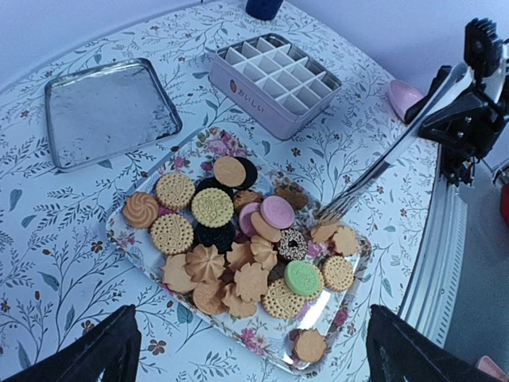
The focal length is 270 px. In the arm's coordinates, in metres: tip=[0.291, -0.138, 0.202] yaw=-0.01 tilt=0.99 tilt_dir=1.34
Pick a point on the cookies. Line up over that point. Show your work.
Cookies: at (239, 256)
Spot straight below the gripper: (196, 324)
Error right in the image: about 0.041 m
Error up in the image: about 0.074 m
Image right, in the arm's axes = (cos(yaw), sin(yaw)) = (cos(-0.01), sin(-0.01)) = (1.000, -0.010)
Image up, in the arm's axes = (-sin(yaw), cos(yaw)) = (0.010, 1.000)
Move = error right * image right + error up * image up = 0.041 * (1.000, -0.010) + 0.074 * (0.010, 1.000) = (0.042, 0.074) m
Target = tip + move = (0.291, -0.138) + (0.042, 0.074) = (0.333, -0.064) m
Distance to move = sqrt(0.042^2 + 0.074^2) = 0.085 m
Lined up to begin with (within 0.02 m)? 0.085 >= 0.02, so no
